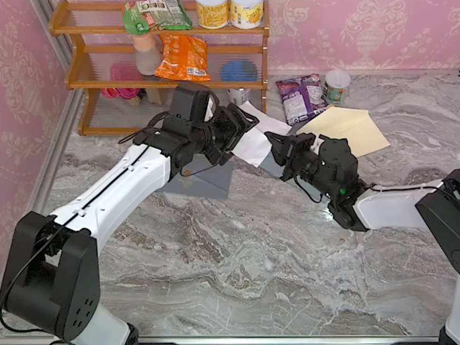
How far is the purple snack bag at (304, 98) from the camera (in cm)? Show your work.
Opposite edges: (283, 103), (325, 93)
Physical size ≈ 12.6 cm
Size in the image = √((325 - 283)² + (103 - 93)²) = 43 px
Focal length ≈ 410 px
Depth = focal length × physical size / size in the image = 410 × 12.6 / 43 = 120.1 cm
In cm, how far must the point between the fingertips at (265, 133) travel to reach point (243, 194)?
17.9
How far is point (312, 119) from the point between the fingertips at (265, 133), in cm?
23.0
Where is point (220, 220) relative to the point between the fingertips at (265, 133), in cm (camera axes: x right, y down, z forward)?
-10.3, 20.1, 4.6
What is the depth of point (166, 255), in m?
0.89
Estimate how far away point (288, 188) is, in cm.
98.6
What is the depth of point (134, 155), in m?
0.58
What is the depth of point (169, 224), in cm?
93.4
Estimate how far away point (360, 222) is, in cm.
70.9
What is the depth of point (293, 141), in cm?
80.2
